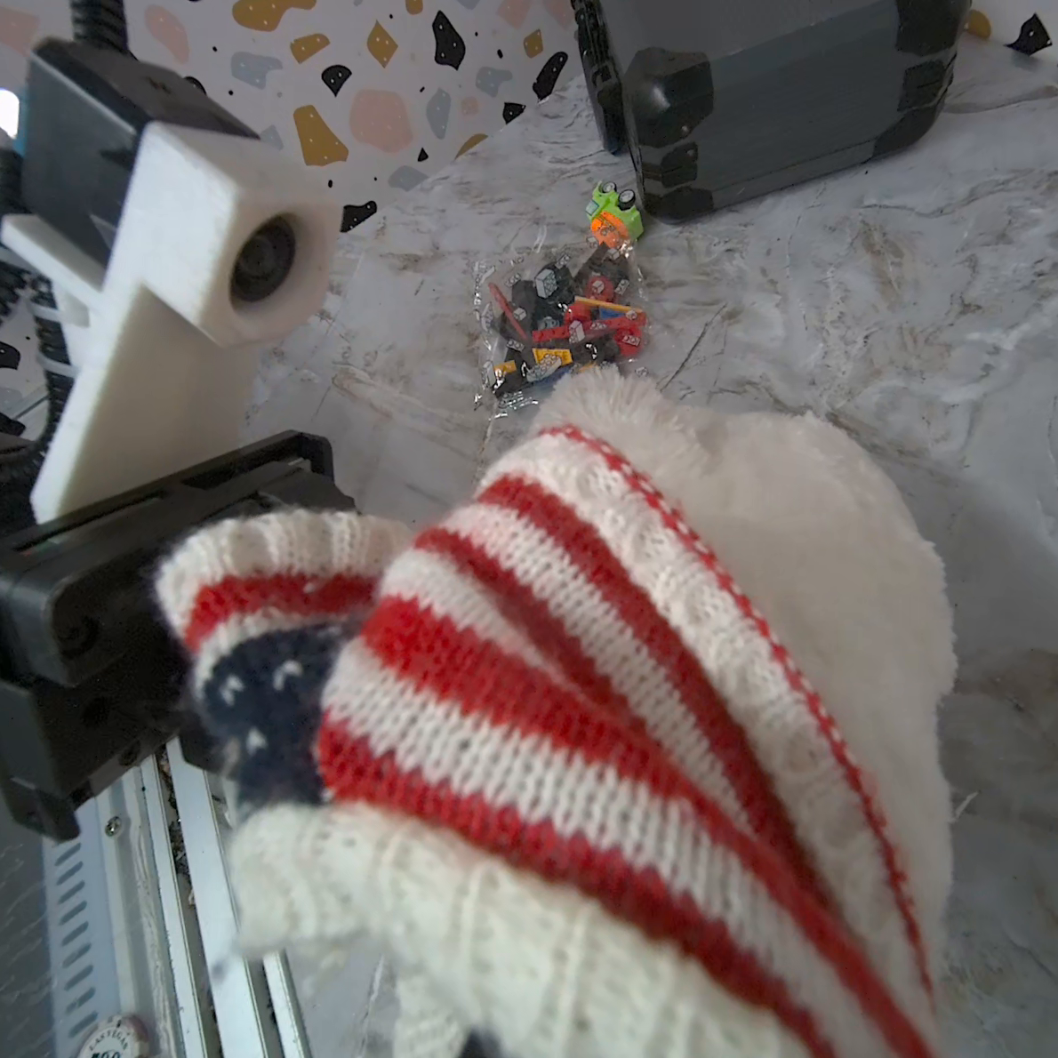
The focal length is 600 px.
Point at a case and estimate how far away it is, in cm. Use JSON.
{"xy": [747, 98], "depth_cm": 38.7}
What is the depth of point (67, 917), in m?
0.34
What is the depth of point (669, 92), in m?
0.39
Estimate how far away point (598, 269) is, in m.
0.42
